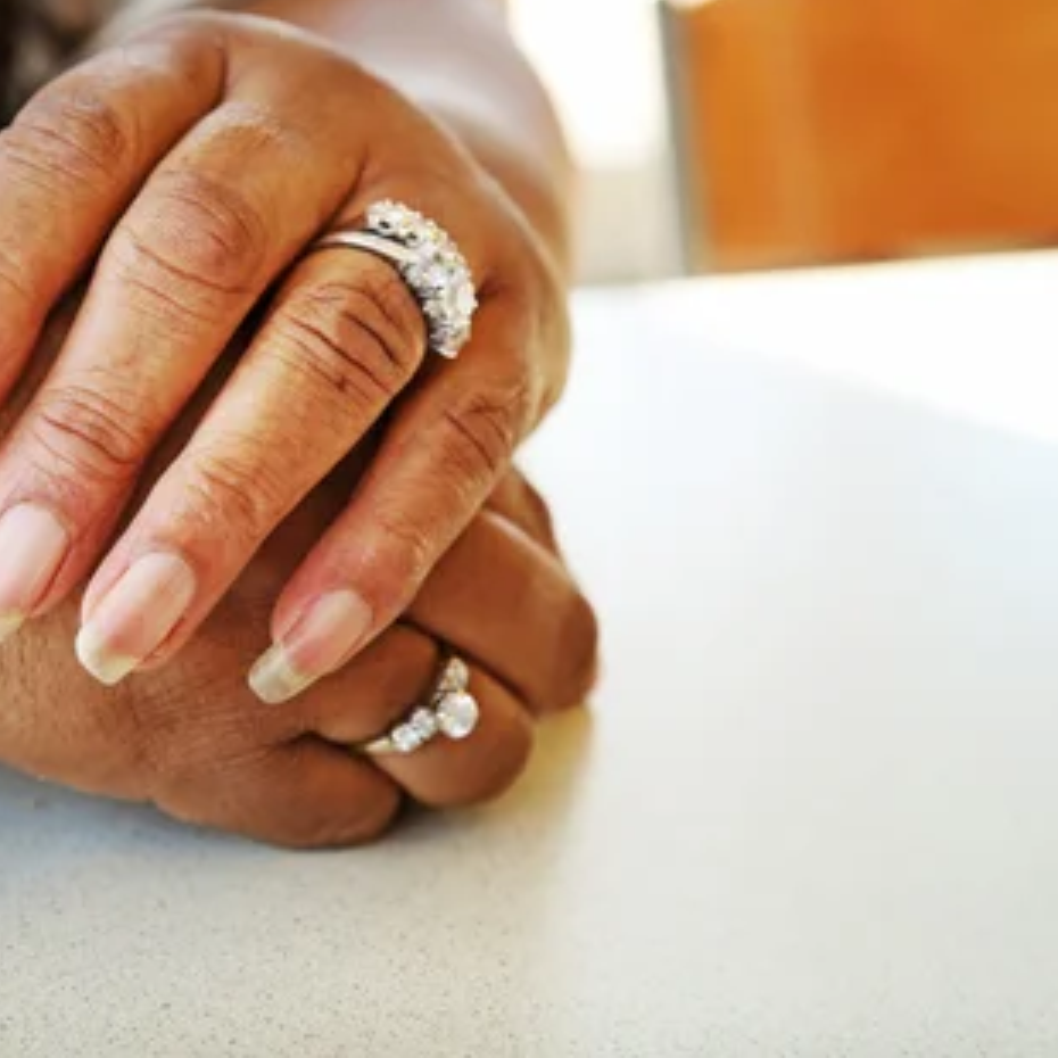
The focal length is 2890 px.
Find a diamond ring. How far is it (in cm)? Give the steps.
Pixel: (421, 271)
Edges: (370, 206), (472, 329)
Size in pixels = sqrt((472 - 370)**2 + (329 - 206)**2) = 160 px
Actual size ~ 2.2 cm
Depth = focal length * actual size / size in pixels = 2890 * 2.2 / 160 = 39.7 cm
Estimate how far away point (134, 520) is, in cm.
36.8
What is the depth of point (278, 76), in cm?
40.1
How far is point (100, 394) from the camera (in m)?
0.37
